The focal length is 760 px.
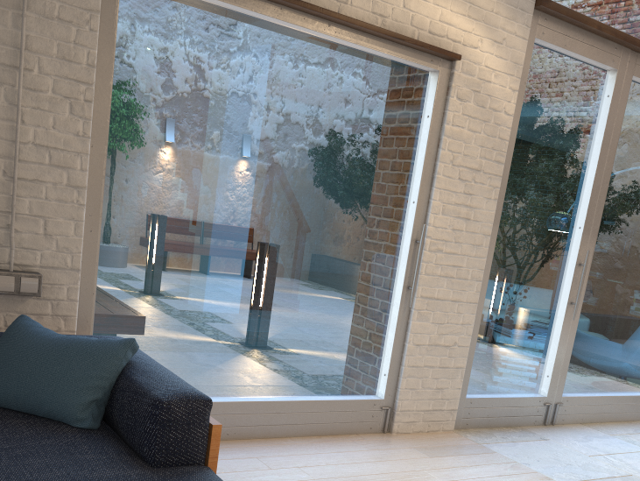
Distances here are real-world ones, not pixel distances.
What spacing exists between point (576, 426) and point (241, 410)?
2.90 metres

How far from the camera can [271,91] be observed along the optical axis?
4.18 meters

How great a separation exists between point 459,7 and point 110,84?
207 centimetres

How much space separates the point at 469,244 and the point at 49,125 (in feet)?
8.44

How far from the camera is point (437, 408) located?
4.94m

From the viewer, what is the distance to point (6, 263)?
3.48m

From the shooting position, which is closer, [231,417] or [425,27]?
[231,417]

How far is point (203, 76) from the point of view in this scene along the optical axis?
3980 mm

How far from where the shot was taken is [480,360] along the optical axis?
206 inches

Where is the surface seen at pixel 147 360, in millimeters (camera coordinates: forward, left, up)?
(3065, 692, -479)

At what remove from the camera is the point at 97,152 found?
368 cm

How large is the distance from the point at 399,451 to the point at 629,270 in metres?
2.70

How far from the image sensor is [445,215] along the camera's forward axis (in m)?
4.76

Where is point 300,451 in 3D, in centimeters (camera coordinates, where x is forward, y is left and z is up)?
(416, 11, -117)

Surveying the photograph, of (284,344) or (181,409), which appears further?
(284,344)

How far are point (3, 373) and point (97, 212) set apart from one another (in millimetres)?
1037

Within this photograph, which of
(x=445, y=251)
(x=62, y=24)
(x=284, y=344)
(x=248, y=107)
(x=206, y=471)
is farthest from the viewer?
(x=445, y=251)

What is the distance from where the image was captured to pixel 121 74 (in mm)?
3773

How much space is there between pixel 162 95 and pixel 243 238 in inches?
31.7

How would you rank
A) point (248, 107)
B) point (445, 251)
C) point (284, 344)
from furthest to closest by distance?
point (445, 251) > point (284, 344) > point (248, 107)

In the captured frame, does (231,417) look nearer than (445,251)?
Yes

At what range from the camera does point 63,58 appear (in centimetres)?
354

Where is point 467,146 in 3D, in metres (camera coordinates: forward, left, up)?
(4.79, -0.90, 0.56)
